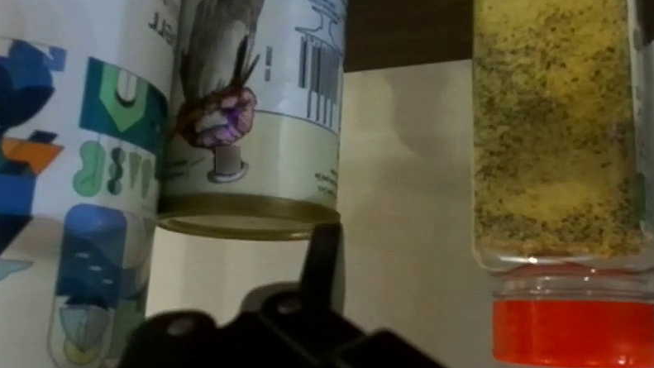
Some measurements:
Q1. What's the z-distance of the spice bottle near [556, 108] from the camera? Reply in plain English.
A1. The spice bottle near [556, 108] sits 7.6 inches from the camera.

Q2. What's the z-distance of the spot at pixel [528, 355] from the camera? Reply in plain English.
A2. The spot at pixel [528, 355] sits 7.3 inches from the camera.

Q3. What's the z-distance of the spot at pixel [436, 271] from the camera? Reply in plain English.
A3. The spot at pixel [436, 271] sits 16.3 inches from the camera.

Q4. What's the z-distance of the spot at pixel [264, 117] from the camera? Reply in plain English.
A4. The spot at pixel [264, 117] sits 8.5 inches from the camera.

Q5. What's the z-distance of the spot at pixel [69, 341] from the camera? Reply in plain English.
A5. The spot at pixel [69, 341] sits 6.5 inches from the camera.

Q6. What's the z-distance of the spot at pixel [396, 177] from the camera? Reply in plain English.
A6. The spot at pixel [396, 177] sits 17.1 inches from the camera.

